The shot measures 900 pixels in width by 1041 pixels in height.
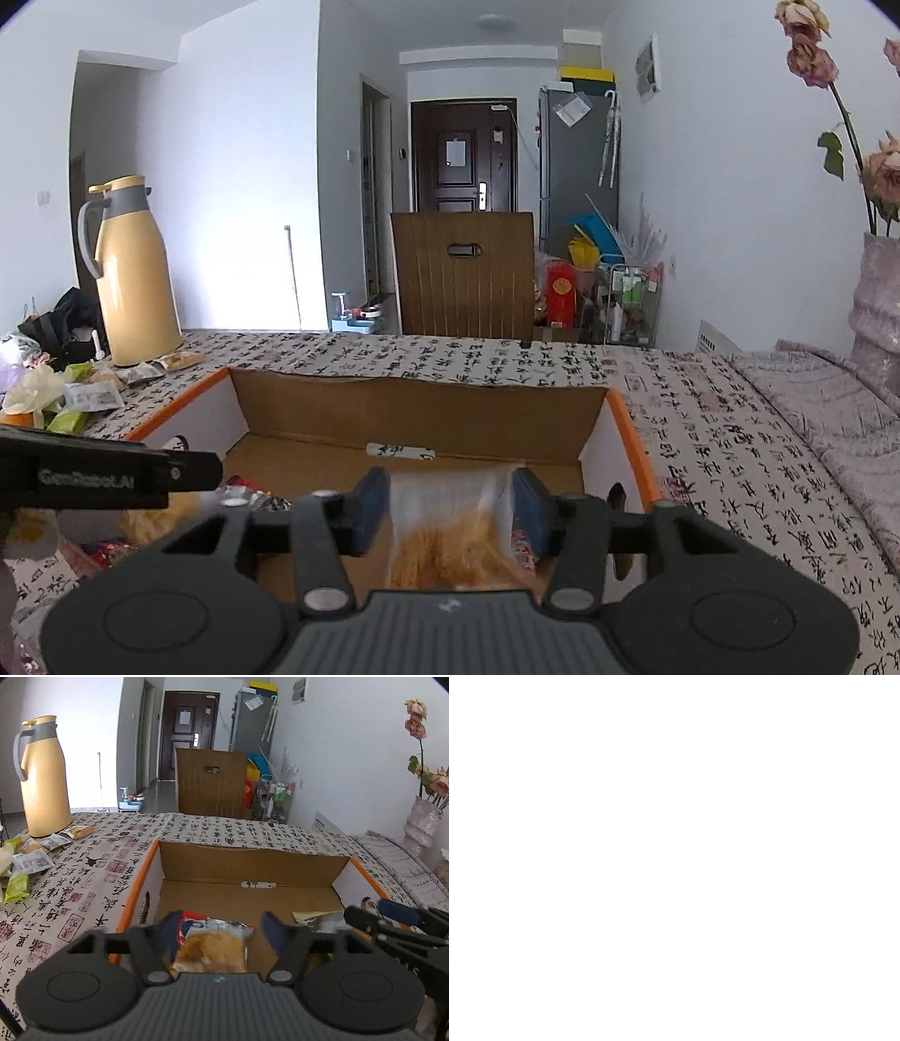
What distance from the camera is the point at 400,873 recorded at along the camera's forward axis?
0.43m

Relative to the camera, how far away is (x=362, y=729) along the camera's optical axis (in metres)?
0.83

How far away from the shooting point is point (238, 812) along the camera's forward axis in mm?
1162

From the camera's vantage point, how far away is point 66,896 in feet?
0.83

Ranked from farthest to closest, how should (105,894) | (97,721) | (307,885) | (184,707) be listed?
(184,707) → (97,721) → (307,885) → (105,894)

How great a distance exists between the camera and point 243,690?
210.4cm

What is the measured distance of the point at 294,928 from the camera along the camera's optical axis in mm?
97

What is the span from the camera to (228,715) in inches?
142.31

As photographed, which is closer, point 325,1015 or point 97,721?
point 325,1015

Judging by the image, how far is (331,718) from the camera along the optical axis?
111.3cm

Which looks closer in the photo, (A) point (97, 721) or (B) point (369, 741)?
(B) point (369, 741)

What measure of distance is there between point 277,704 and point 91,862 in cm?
304.5

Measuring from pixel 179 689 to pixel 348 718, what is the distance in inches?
154.29

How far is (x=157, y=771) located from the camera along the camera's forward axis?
158.73 inches

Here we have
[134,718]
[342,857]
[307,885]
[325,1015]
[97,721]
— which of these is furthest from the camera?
[134,718]

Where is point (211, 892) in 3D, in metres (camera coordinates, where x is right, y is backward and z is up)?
(-0.015, -0.312, -0.041)

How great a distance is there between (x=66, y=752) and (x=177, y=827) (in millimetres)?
2759

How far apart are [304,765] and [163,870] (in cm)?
181.4

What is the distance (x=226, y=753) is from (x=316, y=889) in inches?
36.95

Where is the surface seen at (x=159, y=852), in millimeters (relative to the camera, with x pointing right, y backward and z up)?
(-86, -289, 17)

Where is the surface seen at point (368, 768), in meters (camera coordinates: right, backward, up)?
(0.814, -0.854, 0.532)

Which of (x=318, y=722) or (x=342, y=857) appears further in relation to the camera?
(x=318, y=722)

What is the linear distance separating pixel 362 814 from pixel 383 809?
16.6 centimetres
